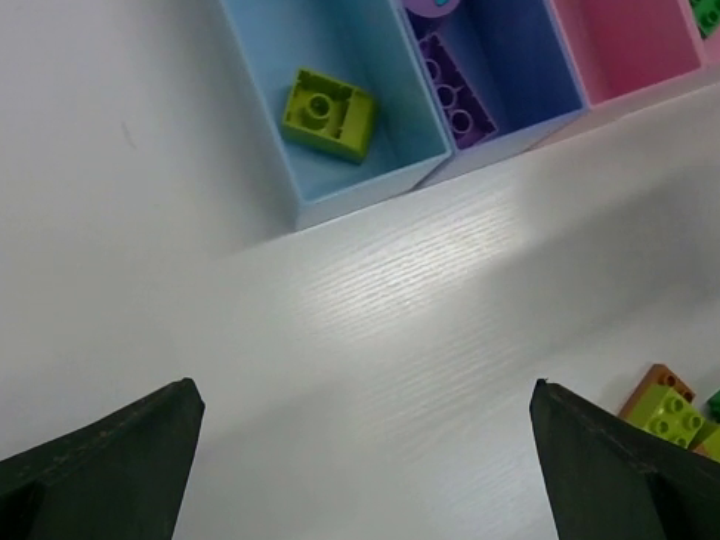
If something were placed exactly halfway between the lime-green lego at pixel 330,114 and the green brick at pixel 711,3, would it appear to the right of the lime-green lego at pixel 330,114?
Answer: Yes.
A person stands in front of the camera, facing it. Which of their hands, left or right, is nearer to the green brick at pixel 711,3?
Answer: Left.
